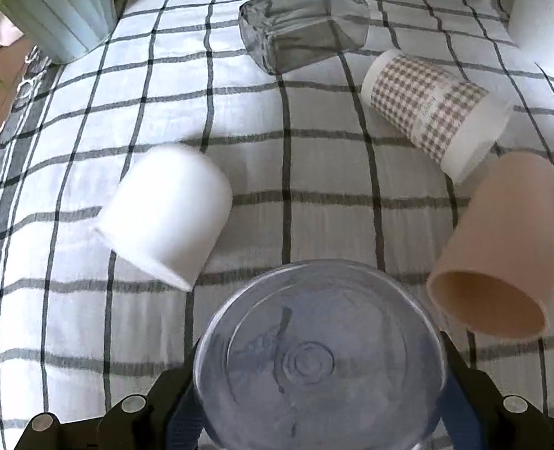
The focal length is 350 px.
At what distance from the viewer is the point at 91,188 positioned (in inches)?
9.50

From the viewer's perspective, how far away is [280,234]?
0.218m

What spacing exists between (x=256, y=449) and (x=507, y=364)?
185 mm

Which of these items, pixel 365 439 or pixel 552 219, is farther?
pixel 552 219

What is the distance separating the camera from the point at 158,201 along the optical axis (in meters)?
0.166

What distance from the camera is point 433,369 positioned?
82 millimetres

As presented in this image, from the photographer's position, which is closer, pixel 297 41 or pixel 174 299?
pixel 174 299

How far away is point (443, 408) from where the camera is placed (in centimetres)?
7.8

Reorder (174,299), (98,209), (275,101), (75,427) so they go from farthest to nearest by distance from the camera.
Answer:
1. (275,101)
2. (98,209)
3. (174,299)
4. (75,427)

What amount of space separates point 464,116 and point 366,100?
7.9cm

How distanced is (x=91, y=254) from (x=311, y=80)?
0.218m

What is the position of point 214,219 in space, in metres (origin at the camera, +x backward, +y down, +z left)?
(-0.186, -0.003, 0.034)

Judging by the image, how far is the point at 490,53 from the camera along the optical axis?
0.927ft

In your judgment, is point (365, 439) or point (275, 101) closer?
point (365, 439)

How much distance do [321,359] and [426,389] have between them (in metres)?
0.031

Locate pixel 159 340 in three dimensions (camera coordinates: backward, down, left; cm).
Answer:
(-19.7, 6.9, 7.4)

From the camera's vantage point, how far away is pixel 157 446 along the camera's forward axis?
6.4 cm

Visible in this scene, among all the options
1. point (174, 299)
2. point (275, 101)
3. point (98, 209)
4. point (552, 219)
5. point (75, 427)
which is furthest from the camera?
point (275, 101)

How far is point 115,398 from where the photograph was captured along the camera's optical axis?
184 millimetres

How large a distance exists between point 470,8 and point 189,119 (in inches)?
14.29

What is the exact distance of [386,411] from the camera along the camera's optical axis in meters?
0.078

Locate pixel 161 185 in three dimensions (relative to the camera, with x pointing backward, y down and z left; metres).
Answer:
(-0.170, -0.021, 0.060)

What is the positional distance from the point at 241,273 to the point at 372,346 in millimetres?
131
